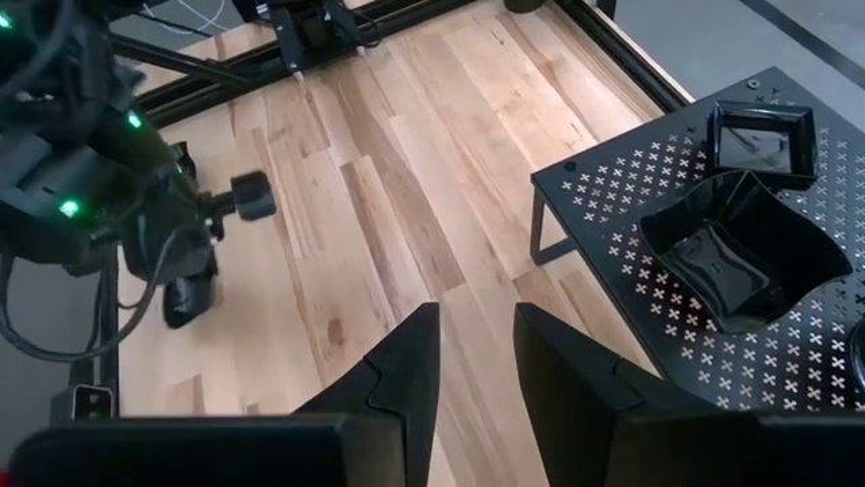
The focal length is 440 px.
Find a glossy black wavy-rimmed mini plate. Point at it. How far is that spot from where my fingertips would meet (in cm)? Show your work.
Where the fingertips would meet: pixel (484, 318), depth ≈ 10.9 cm
Glossy black wavy-rimmed mini plate: pixel (739, 248), depth ≈ 29.0 cm
Ahead = object depth - fingertip depth = 29.0 - 10.9 = 18.1 cm
Right of the fingertips ≈ 18.8 cm
Down from the fingertips ≈ -1.5 cm
Total distance = √(ahead² + right² + down²) = √(18.1² + 18.8² + (-1.5)²) = 26.1 cm
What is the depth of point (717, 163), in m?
0.305
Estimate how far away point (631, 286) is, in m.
0.296
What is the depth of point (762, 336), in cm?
26.9
